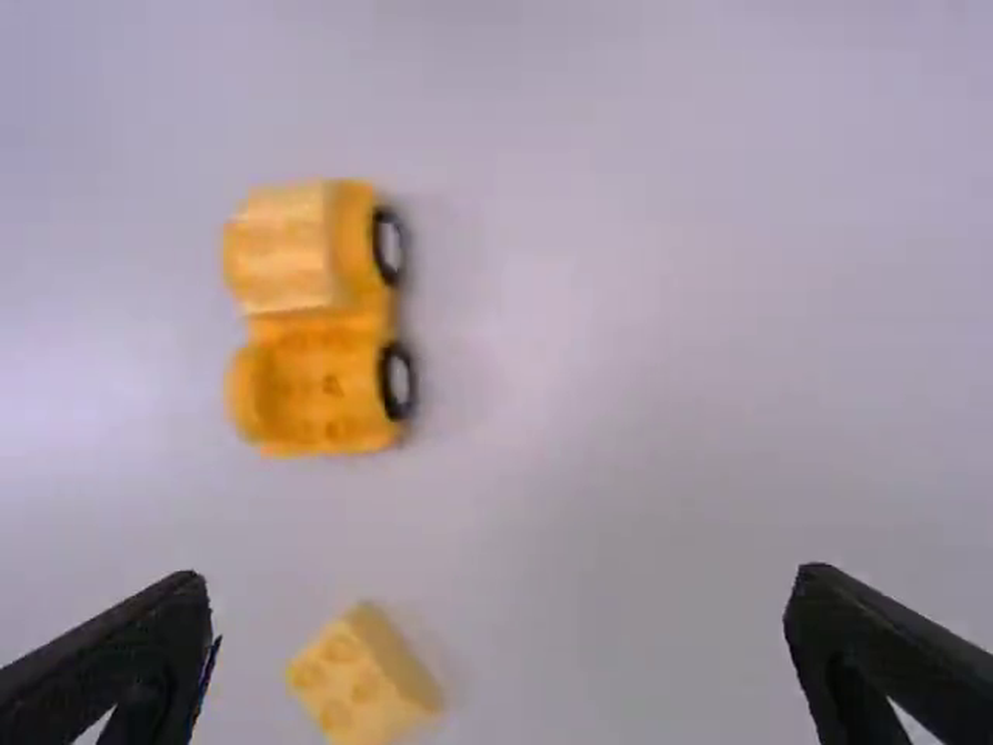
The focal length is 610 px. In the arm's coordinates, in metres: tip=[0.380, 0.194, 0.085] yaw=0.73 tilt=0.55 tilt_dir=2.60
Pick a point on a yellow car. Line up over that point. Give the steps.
Yellow car: pixel (315, 252)
Spot straight below the gripper: (565, 503)
Gap right in the image: about -0.075 m
Gap up in the image: about 0.083 m
Image right, in the arm's axes = (cos(yaw), sin(yaw)) = (cos(0.73), sin(0.73)) = (0.745, 0.667)
Image up, in the arm's axes = (-sin(yaw), cos(yaw)) = (-0.667, 0.745)
Move = gap right * image right + gap up * image up = -0.075 * (0.745, 0.667) + 0.083 * (-0.667, 0.745) = (-0.111, 0.012) m
New position = tip + move = (0.380, 0.194) + (-0.111, 0.012) = (0.269, 0.206) m
Length of the move = sqrt((-0.111)^2 + 0.012^2) = 0.112 m
Lined up to begin with (within 0.02 m)? 0.112 >= 0.02, so no
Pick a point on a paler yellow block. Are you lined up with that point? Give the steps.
Paler yellow block: pixel (357, 679)
Spot straight below the gripper: (565, 503)
Gap right in the image: about -0.070 m
Gap up in the image: about -0.058 m
Image right, in the arm's axes = (cos(yaw), sin(yaw)) = (cos(0.73), sin(0.73)) = (0.745, 0.667)
Image up, in the arm's axes = (-sin(yaw), cos(yaw)) = (-0.667, 0.745)
Move = gap right * image right + gap up * image up = -0.070 * (0.745, 0.667) + (-0.058) * (-0.667, 0.745) = (-0.013, -0.090) m
New position = tip + move = (0.380, 0.194) + (-0.013, -0.090) = (0.367, 0.104) m
Length of the move = sqrt((-0.013)^2 + (-0.090)^2) = 0.091 m
Lined up (within 0.02 m)? 0.091 >= 0.02, so no
